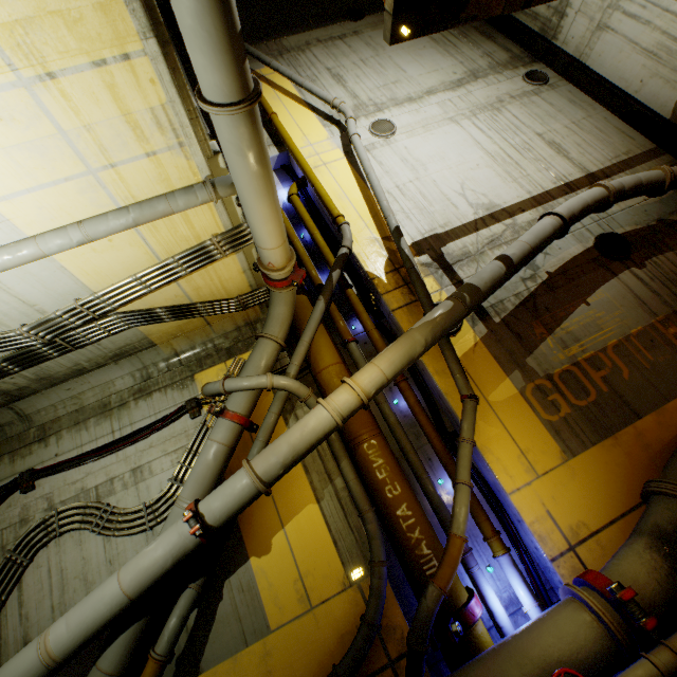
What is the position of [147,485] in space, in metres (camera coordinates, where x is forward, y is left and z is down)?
(5.95, 3.36, 2.57)

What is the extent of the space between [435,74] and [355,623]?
14837 mm

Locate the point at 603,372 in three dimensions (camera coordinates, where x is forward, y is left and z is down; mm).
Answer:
(6688, -5235, 679)

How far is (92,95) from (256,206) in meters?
1.81

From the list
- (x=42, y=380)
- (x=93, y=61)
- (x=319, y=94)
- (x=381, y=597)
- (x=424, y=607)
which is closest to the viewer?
(x=93, y=61)

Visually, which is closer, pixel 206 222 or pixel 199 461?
pixel 206 222

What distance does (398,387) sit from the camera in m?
6.77

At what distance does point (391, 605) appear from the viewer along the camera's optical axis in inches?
203

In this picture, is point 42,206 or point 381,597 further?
point 381,597

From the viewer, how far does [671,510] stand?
462 centimetres

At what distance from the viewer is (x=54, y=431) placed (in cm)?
639

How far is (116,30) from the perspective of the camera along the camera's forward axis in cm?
290

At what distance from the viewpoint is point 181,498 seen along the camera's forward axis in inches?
204

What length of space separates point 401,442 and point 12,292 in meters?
6.26

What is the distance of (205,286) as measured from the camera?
19.4 ft

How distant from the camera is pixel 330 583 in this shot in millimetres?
5277

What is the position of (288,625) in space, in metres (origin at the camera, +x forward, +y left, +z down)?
(5.06, 0.75, 4.30)

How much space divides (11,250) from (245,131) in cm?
296

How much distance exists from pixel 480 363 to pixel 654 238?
224 inches

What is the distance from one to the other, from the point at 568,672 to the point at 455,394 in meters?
3.87

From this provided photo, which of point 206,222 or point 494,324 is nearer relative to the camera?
point 206,222

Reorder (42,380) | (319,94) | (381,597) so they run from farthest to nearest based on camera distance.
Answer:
(319,94) > (42,380) > (381,597)

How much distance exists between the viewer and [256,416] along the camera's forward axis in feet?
21.1
